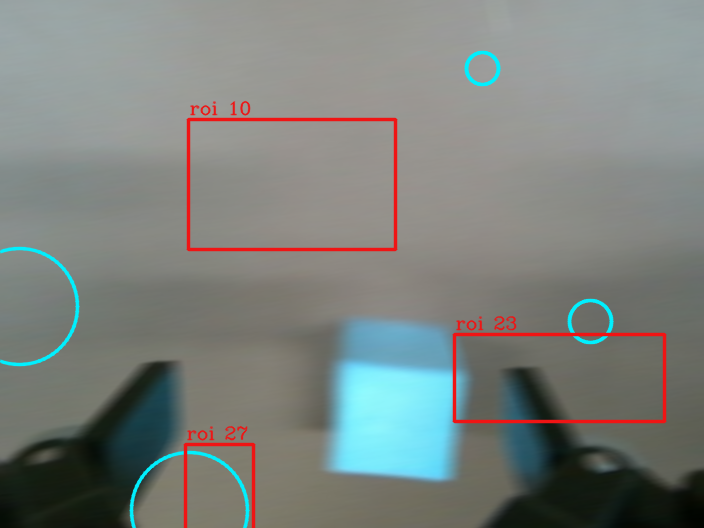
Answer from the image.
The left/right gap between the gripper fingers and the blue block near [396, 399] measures 2 cm to the right.
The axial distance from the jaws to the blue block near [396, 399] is 11 cm.
